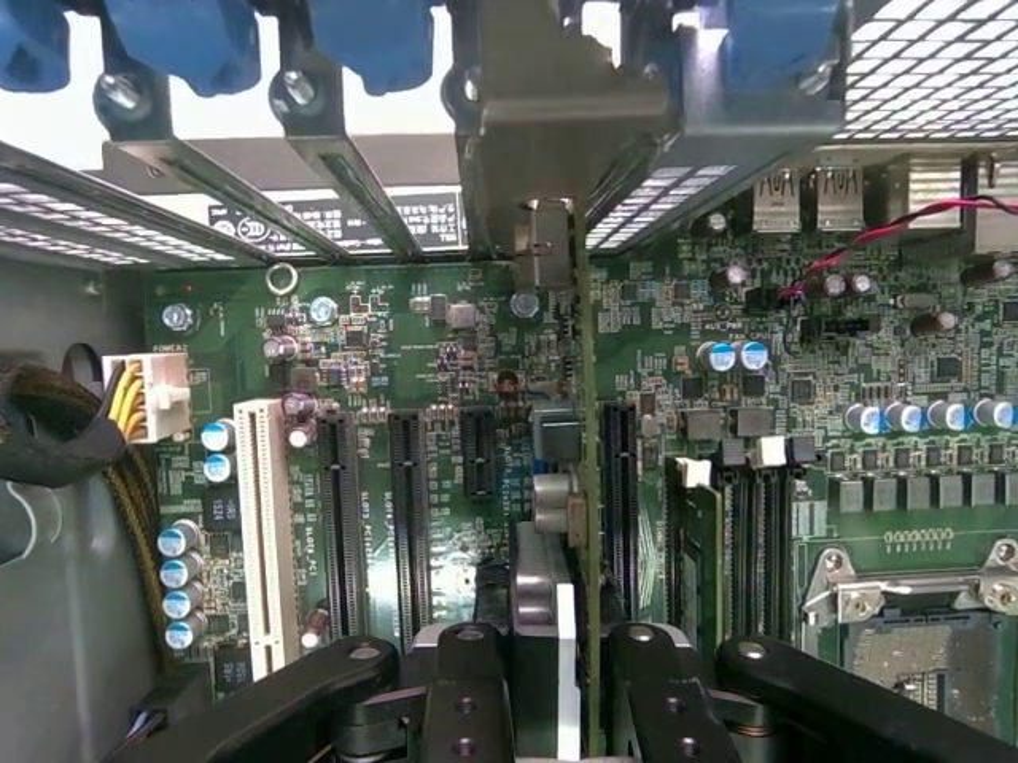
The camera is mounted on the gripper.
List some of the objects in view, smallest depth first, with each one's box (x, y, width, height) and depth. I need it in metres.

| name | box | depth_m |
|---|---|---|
| red and black wire | [779, 194, 239, 105] | 0.131 |
| black cable bundle | [0, 362, 170, 307] | 0.132 |
| white power connector | [102, 353, 89, 90] | 0.166 |
| green motherboard | [146, 235, 872, 506] | 0.184 |

